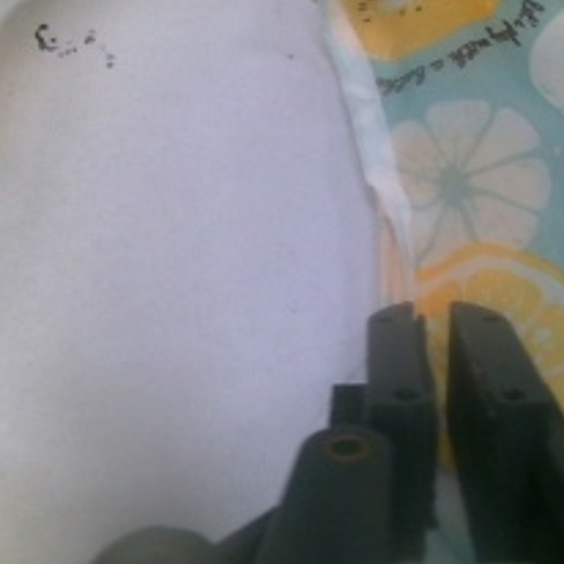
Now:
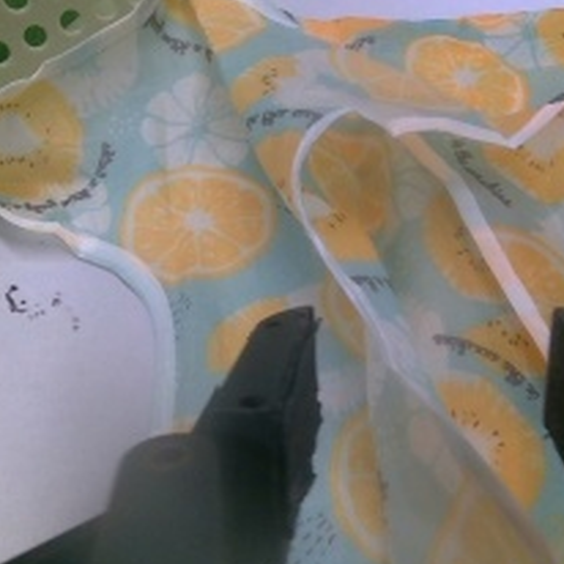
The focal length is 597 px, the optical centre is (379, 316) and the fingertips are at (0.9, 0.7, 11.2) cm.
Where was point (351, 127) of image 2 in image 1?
out of view
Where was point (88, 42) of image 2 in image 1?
out of view
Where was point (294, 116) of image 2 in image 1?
out of view
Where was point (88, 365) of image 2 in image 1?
[124, 102]
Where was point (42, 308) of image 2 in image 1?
[74, 45]
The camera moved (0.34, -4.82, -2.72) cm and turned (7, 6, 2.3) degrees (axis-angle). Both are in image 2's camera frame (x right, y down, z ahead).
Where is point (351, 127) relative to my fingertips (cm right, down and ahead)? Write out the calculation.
Match in image 1: out of view, so can't triangulate
Depth by eye ≈ 20.2 cm
Right of the camera = (x - centre x) × depth / focal length = (351 - 379) × 20.2 / 597 = -0.9 cm
Down from the camera = (y - centre y) × depth / focal length = (127 - 316) × 20.2 / 597 = -6.4 cm
Offset = (right, down, depth) - fingertips = (-0.9, -6.4, 20.2) - (0.9, 0.7, 11.2) = (-1.8, -7.1, 9.0) cm
Is that point where the fingertips would close? no
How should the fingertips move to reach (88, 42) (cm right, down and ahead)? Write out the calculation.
Match in image 1: out of view, so can't triangulate
Depth by eye ≈ 24.3 cm
Right of the camera ≈ -11.9 cm
Down from the camera ≈ -11.3 cm
Offset = (right, down, depth) - fingertips = (-11.9, -11.3, 24.3) - (0.9, 0.7, 11.2) = (-12.8, -12.0, 13.1) cm
Is that point where the fingertips would close? no
